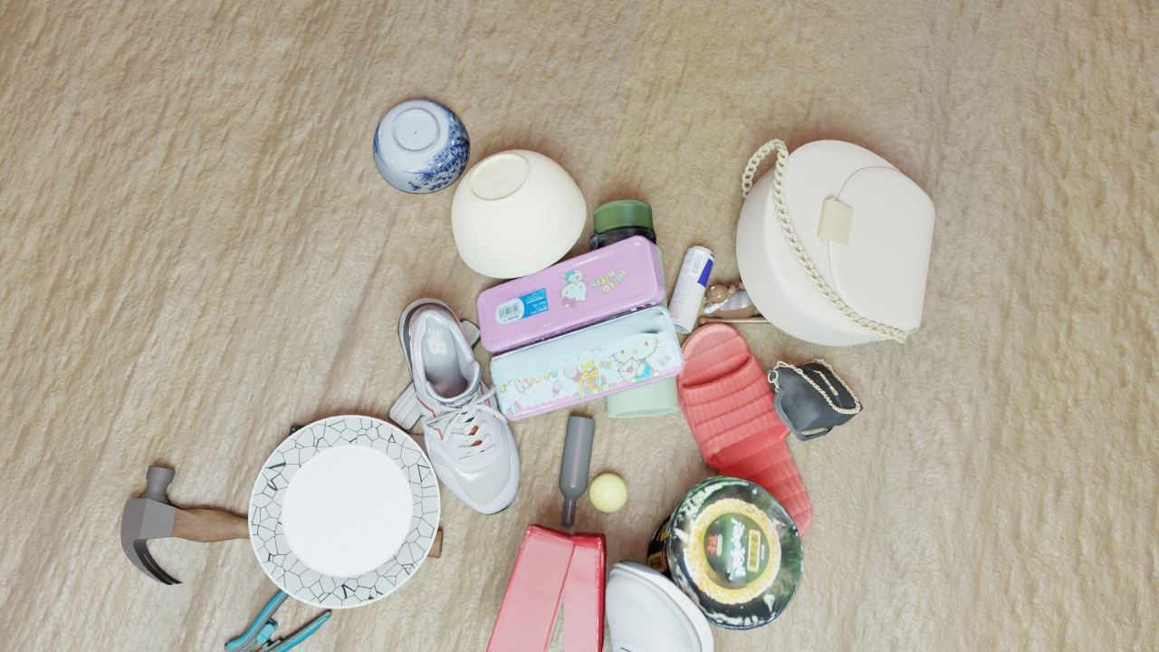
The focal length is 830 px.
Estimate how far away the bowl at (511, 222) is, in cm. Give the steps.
Edge pixels: (450, 213), (587, 213)
Physical size across the view ~ 14.5 cm
Size in pixels = 587 - 450 = 137 px
Depth = focal length * physical size / size in pixels = 830 * 14.5 / 137 = 87.8 cm
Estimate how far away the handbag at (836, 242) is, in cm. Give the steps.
Edge pixels: (835, 139), (835, 346)
Physical size across the view ~ 22.4 cm
Size in pixels = 346 - 139 = 207 px
Depth = focal length * physical size / size in pixels = 830 * 22.4 / 207 = 89.8 cm
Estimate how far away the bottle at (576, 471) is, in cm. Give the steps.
Edge pixels: (581, 415), (568, 527)
Physical size across the view ~ 11.9 cm
Size in pixels = sqrt((581 - 568)**2 + (527 - 415)**2) = 113 px
Depth = focal length * physical size / size in pixels = 830 * 11.9 / 113 = 87.4 cm
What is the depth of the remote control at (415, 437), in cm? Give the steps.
Edge pixels: (292, 424), (427, 446)
Physical size across the view ~ 14.5 cm
Size in pixels = sqrt((427 - 292)**2 + (446 - 424)**2) = 137 px
Depth = focal length * physical size / size in pixels = 830 * 14.5 / 137 = 87.8 cm
